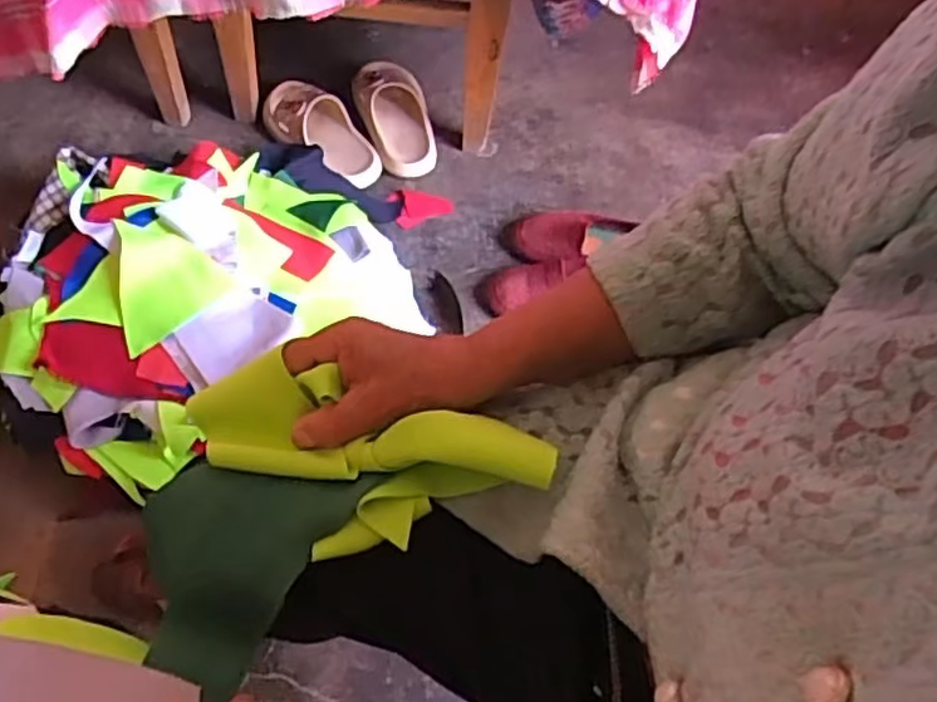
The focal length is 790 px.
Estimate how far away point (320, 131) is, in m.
1.122
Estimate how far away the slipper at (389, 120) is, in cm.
117.1
